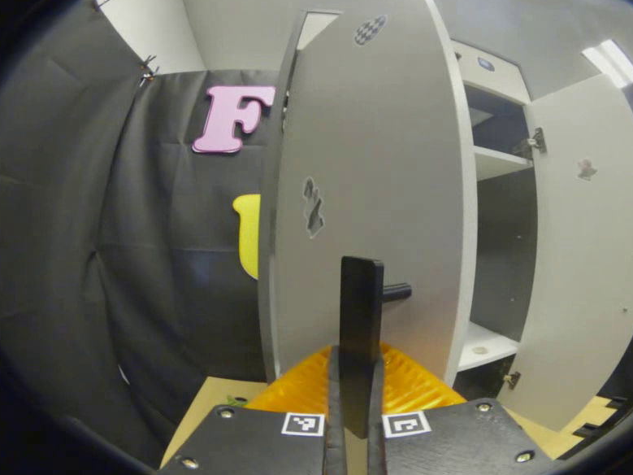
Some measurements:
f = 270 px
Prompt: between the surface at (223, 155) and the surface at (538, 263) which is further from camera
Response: the surface at (223, 155)

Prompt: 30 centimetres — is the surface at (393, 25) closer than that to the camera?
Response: yes

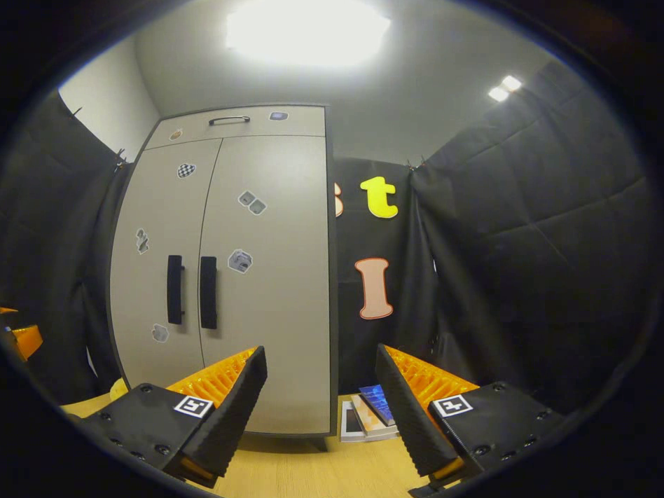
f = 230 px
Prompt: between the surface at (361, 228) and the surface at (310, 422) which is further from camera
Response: the surface at (361, 228)

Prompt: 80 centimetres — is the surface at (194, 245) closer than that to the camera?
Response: yes

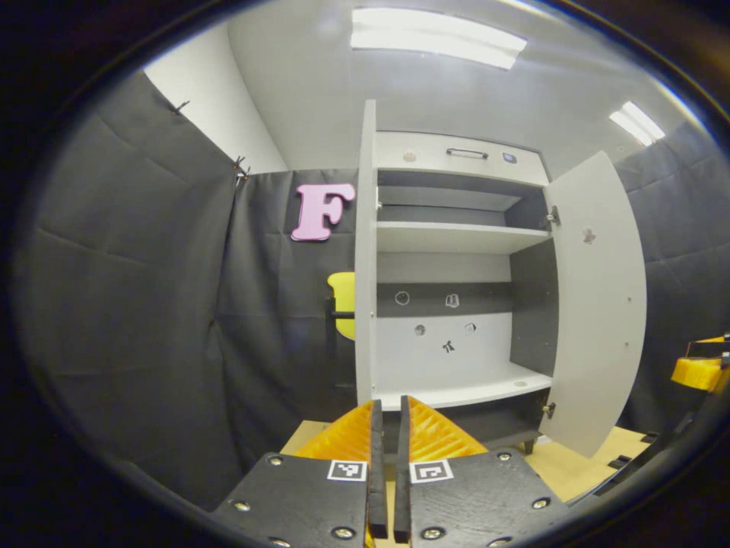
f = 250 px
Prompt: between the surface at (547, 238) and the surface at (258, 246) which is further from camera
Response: the surface at (258, 246)

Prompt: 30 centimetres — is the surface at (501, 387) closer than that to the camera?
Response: no

